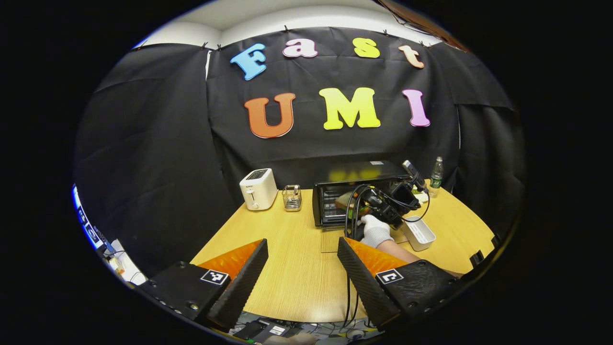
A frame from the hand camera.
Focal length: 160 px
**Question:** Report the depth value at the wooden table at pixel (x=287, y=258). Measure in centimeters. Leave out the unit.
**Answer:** 39.9

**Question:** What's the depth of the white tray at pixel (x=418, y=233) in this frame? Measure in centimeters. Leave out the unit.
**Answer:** 38.3

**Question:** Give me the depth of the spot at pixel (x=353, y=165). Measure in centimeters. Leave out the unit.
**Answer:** 62.3

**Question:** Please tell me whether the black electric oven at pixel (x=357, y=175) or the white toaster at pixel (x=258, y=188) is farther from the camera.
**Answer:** white toaster

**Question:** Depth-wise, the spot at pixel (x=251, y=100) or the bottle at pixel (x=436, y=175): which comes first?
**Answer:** bottle at pixel (x=436, y=175)

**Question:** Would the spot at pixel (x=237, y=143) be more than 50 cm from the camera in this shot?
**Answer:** yes

